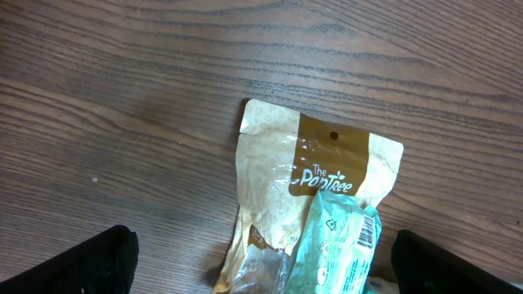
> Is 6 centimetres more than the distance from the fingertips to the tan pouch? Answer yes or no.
No
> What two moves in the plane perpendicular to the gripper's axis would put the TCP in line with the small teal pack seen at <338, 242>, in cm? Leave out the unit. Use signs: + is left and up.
-5.8, -8.0
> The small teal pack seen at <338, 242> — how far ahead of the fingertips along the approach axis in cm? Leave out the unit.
7.8
